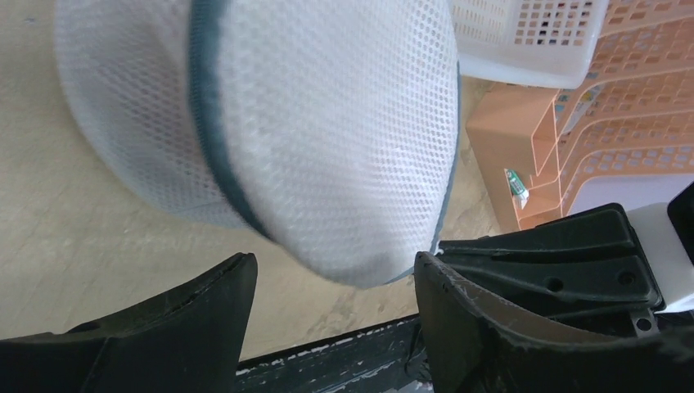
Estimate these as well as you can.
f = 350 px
- What's the camera depth reading for the spot at (429, 164)? Reply in plain English.
- The spot at (429, 164) sits about 18.5 cm away.
- How far does the camera sit from the spot at (287, 221)? Reply in plain English.
- Estimated at 11.5 cm.
- how far away is the spot at (168, 269) from the camera in this shot
Reply in plain English.
- Around 24.4 cm.
- At what distance from the camera does the spot at (470, 312) appear? Reply in plain English.
- Looks like 8.3 cm.
- What is the distance between the spot at (168, 269) and the spot at (287, 221), measured point to point? Reply in plain English.
- approx 17.3 cm
- Please estimate how far the spot at (661, 79) lies from the spot at (655, 373). Reply in plain English.
- roughly 70.8 cm
- does the spot at (655, 373) sit closer to the lens than the spot at (661, 79) does
(Y/N)
- Y
- Next, the distance between the spot at (470, 312) and the spot at (130, 272). Reply in plain English.
- Approximately 22.5 cm.
